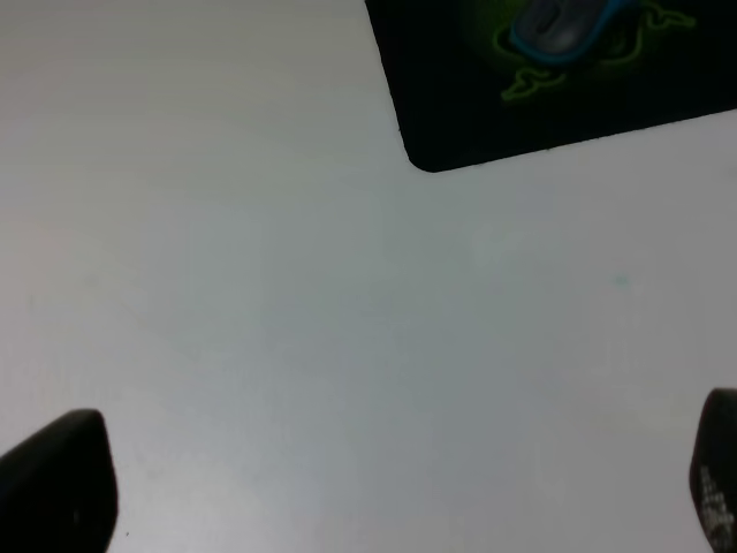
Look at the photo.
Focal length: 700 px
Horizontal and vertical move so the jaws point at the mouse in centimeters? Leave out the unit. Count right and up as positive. 12.0, 4.4
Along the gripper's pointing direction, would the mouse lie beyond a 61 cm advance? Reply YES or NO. NO
